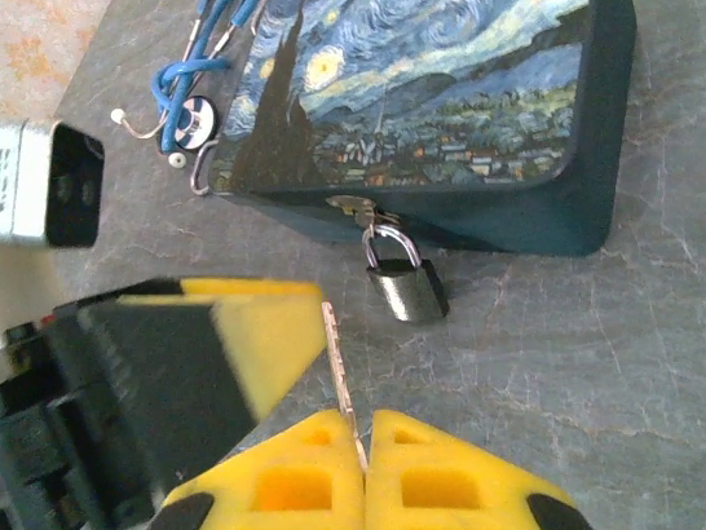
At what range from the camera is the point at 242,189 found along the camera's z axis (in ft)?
0.750

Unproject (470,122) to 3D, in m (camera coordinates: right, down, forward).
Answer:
(0.039, -0.048, 0.167)

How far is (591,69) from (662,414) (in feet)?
0.394

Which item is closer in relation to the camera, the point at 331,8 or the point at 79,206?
the point at 79,206

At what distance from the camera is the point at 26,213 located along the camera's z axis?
16.3 centimetres

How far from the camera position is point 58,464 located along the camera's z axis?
14.1 cm

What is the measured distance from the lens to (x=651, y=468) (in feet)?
0.562

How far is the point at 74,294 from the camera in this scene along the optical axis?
0.445 meters

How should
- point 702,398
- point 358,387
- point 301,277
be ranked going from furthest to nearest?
point 301,277
point 358,387
point 702,398

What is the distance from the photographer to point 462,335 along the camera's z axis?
0.226m

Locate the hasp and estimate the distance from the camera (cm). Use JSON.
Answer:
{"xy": [358, 210], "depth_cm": 20.9}

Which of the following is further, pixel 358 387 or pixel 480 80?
pixel 358 387

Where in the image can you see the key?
(342,381)

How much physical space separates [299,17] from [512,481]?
0.783 ft

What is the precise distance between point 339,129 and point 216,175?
0.074 m

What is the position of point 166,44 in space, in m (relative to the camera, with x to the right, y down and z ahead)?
(-0.188, -0.222, 0.505)

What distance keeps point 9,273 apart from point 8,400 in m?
0.044

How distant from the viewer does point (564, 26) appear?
157 millimetres

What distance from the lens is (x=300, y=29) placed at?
242 millimetres
